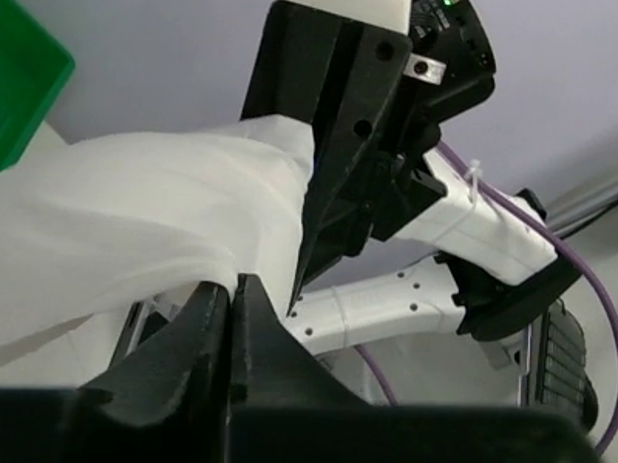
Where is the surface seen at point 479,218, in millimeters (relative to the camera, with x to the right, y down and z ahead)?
(126, -10, 462)

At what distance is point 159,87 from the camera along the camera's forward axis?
2.441 ft

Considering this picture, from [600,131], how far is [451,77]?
0.561 metres

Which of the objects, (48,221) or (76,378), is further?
(76,378)

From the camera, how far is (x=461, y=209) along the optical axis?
44.2 centimetres

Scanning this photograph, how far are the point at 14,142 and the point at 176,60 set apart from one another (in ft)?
0.797

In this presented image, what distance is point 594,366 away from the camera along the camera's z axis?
3.538ft

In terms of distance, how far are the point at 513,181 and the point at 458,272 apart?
307mm

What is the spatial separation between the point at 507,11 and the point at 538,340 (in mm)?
388

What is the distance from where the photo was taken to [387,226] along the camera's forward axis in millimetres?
393

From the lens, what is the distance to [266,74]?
0.252 m

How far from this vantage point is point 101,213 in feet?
0.489

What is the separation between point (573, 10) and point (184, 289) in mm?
721

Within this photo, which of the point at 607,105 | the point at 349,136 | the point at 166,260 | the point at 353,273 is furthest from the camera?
the point at 353,273

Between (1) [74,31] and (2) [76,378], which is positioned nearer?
(2) [76,378]

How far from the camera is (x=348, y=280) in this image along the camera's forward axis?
35.27 inches

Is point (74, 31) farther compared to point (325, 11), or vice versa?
point (74, 31)

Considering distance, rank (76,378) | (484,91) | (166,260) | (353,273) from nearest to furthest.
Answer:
(166,260) → (484,91) → (76,378) → (353,273)

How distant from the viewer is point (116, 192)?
0.513 feet

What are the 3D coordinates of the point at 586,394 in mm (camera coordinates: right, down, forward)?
(429, 253, 981)

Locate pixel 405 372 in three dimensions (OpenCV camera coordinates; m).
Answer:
(0.163, 0.242, 1.062)

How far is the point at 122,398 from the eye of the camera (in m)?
0.072

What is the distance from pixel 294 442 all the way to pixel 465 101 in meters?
0.348
